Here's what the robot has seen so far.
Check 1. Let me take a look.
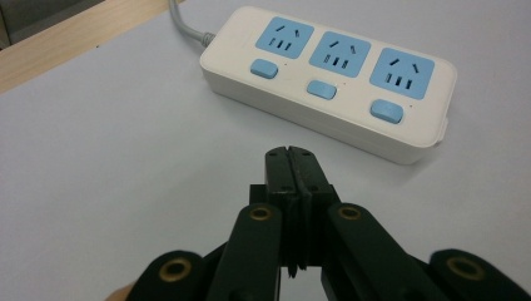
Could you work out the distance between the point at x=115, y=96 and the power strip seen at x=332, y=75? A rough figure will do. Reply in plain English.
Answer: ~7 in
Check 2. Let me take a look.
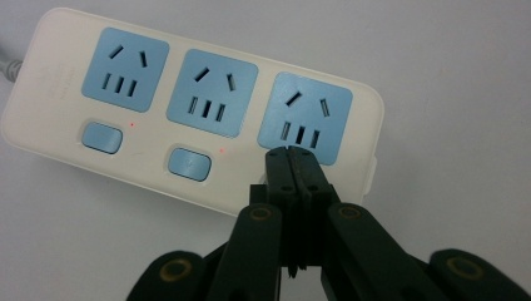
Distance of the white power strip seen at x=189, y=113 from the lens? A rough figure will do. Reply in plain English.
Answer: It's about 5 in away.
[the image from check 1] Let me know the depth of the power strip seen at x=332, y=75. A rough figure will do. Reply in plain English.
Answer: It's roughly 7 in from the lens.
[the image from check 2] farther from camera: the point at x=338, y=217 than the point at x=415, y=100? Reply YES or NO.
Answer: NO
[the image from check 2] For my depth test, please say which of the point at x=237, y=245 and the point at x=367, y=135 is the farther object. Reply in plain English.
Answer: The point at x=367, y=135, by depth.
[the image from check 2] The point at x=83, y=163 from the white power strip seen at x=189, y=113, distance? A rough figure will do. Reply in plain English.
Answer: About 2 in apart.
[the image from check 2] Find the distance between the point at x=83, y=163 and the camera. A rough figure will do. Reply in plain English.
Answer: Around 5 in.
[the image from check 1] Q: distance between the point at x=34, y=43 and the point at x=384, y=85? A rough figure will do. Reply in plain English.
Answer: Somewhere around 15 in.
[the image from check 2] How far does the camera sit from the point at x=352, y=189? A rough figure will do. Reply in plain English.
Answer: 5 in.
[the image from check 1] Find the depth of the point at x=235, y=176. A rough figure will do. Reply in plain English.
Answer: 7 in, roughly.
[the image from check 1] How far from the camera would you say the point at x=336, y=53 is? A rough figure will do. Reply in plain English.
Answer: The depth is 7 in.
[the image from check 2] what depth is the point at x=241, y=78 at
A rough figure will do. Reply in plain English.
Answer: The depth is 5 in.
